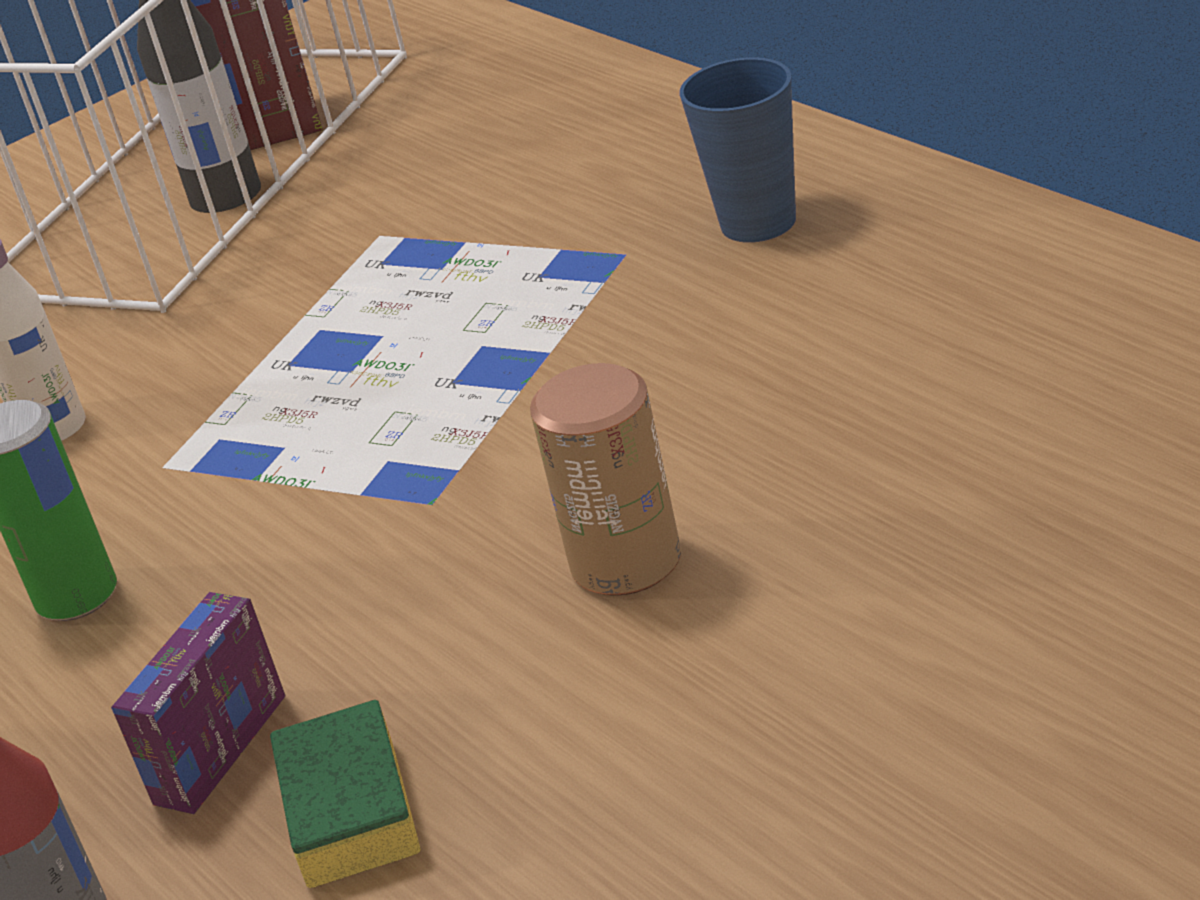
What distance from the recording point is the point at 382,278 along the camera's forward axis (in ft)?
5.249

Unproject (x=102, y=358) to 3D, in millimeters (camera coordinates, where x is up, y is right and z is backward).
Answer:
(67, -362, -1582)

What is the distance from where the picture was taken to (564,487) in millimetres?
1207

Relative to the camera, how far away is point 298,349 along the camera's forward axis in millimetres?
1540

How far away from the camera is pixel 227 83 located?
1704 mm

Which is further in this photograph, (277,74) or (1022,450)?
(277,74)

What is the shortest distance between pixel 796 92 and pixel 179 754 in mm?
2657

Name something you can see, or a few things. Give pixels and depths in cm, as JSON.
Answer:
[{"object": "can", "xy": [606, 478], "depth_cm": 119.5}, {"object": "cup", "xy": [745, 144], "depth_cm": 148.7}]

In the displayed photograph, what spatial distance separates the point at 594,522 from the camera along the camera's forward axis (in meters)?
1.213

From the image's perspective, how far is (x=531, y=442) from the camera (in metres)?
1.391

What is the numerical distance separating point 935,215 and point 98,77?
2.396ft

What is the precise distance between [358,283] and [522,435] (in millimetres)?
264

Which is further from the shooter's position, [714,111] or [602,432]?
[714,111]

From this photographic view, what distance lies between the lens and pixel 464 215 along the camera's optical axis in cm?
165.5

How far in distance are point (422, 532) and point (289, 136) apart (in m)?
0.597

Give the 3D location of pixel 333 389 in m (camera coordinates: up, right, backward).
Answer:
(0.041, -0.182, -1.487)

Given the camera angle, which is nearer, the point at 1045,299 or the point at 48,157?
the point at 1045,299

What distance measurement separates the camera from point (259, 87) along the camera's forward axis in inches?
70.49
